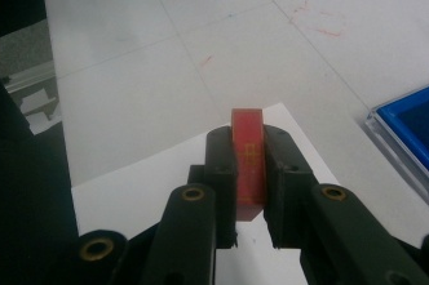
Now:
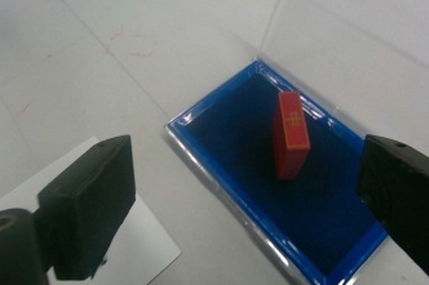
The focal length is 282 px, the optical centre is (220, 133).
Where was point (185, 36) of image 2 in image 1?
[377, 23]
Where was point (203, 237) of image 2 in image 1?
[407, 238]
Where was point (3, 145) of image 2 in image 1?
[186, 90]
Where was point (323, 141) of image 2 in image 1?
out of view
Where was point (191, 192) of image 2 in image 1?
[392, 186]
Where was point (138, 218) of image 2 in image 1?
hidden
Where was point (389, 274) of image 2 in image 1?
out of view
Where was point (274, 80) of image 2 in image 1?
out of view
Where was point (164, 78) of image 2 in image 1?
[355, 61]
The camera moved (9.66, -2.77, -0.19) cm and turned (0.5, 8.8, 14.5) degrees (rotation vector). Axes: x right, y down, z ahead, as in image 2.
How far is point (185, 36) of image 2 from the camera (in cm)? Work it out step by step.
Same point in image 1: (377, 23)
Lens distortion: small
Corrected for the turn = (377, 23) rotated by (-0.5, -8.8, -14.5) degrees = (295, 4)
Disparity in x = 295 - 185 = 110 px
Pixels from centre = 295 - 220 = 75 px
Depth = (focal length * move right - pixels from centre * move ahead) / disparity = (282 * 9.66 - 75 * (-0.19)) / 110 = (2724.12 - (-14.25)) / 110 = 2738.37 / 110 = 24.9 cm
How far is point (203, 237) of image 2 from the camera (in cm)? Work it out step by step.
Same point in image 1: (407, 238)
Lens distortion: small
Corrected for the turn = (407, 238) rotated by (-0.5, -8.8, -14.5) degrees = (369, 191)
Disparity in x = 369 - 203 = 166 px
Pixels from centre = 369 - 220 = 149 px
Depth = (focal length * move right - pixels from centre * move ahead) / disparity = (282 * 9.66 - 149 * (-0.19)) / 166 = (2724.12 - (-28.31)) / 166 = 2752.43 / 166 = 16.6 cm
